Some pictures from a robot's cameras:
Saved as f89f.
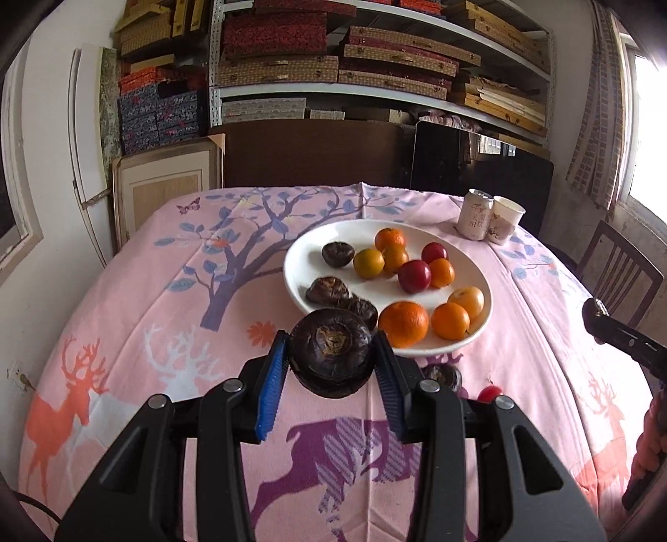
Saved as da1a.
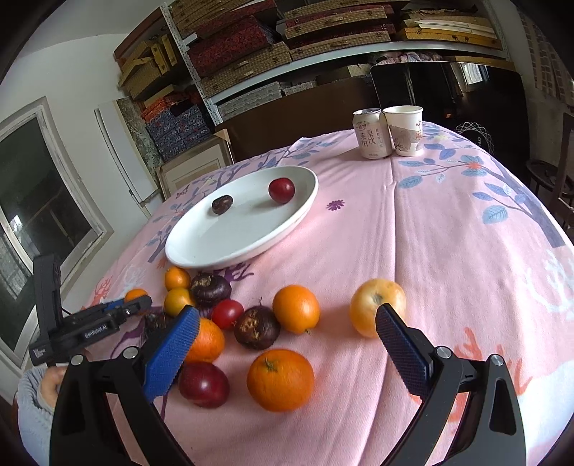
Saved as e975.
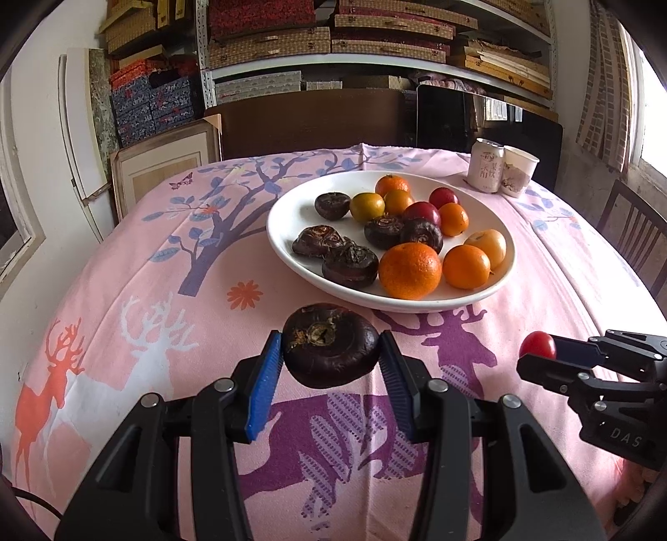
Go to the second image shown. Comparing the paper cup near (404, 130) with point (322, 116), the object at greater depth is point (322, 116).
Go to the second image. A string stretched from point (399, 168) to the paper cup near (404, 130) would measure 0.071 meters.
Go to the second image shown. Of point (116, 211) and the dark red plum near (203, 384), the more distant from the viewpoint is point (116, 211).
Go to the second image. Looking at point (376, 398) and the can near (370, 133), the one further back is the can near (370, 133).
